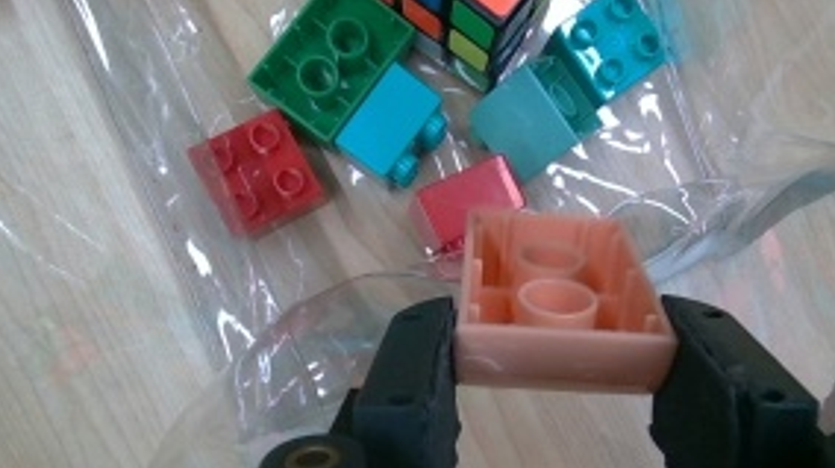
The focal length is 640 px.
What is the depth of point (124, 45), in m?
0.22
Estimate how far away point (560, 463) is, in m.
0.24
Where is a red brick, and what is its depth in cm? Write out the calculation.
Location: (257, 172)
Endpoints: (233, 128), (284, 221)
Size in the image = √((284 - 233)² + (221 - 128)²) = 106 px
True size ≈ 3.3 cm
Distance = focal length × true size / size in the image = 640 × 3.3 / 106 = 19.9 cm
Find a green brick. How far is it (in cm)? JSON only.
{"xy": [333, 57], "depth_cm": 21.1}
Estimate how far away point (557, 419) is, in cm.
24.4
